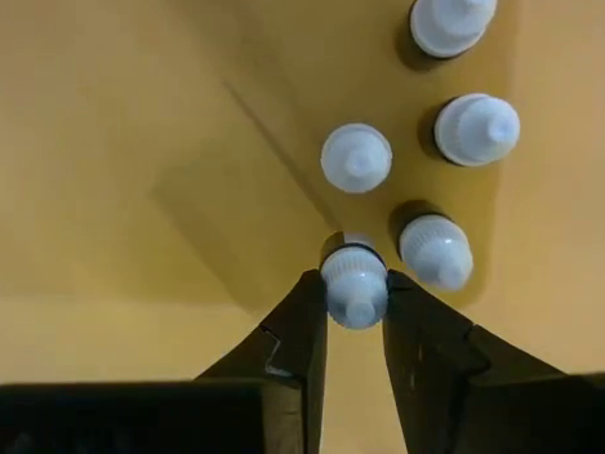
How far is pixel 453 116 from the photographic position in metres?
0.098

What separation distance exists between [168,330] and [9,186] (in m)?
0.076

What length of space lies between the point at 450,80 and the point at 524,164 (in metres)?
0.037

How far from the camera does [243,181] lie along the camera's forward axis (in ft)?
0.472

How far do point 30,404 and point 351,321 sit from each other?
6.9 centimetres

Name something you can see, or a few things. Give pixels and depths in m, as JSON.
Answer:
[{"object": "tray floor", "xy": [105, 187], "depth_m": 0.148}]

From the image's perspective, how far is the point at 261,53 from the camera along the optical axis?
0.441 ft

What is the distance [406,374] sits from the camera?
86mm

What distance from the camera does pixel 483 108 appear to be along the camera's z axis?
3.61 inches

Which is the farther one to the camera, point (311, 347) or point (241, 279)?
point (241, 279)

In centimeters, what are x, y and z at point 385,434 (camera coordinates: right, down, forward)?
(3.2, 8.0, 16.0)

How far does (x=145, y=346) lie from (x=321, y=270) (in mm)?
89

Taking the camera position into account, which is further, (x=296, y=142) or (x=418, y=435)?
(x=296, y=142)

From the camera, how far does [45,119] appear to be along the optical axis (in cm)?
14.5

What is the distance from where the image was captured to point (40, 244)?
155 mm

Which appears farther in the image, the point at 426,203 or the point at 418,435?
the point at 426,203

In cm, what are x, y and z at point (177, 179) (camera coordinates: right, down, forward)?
(-4.3, -1.6, 14.6)

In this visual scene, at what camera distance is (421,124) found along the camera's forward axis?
13.4 centimetres
